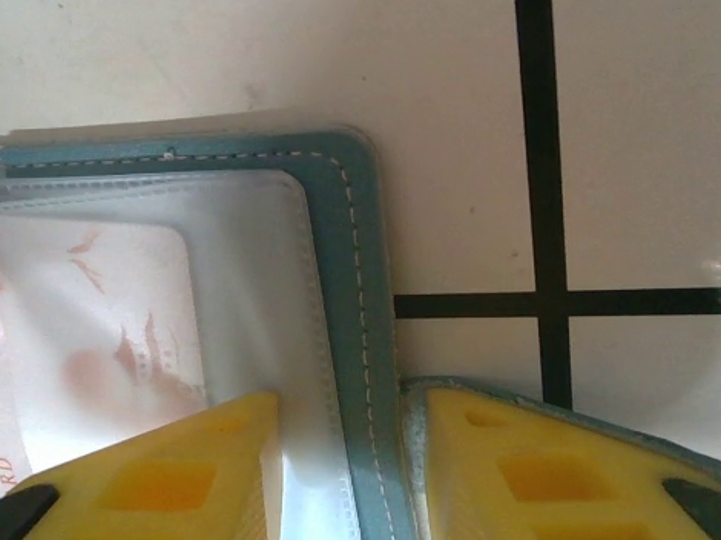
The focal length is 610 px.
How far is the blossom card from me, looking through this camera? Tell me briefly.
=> Depth: 96 millimetres.
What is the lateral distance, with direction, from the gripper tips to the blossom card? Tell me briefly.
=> 48 millimetres left, roughly.
